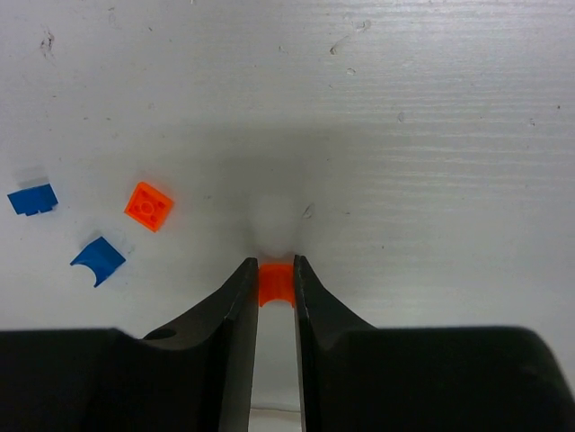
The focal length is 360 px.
If the gripper is at the image centre, which way, left or right, must it move in the image to reach the small orange brick near [148, 206]?
left
Which direction, right or left, in the image should the small orange brick near [148, 206] be carried to place it onto the small blue brick near [34, 200]?
left
Where would the small blue brick near [34, 200] land, bottom or top, once the image is given a quarter-turn counterclockwise?
bottom
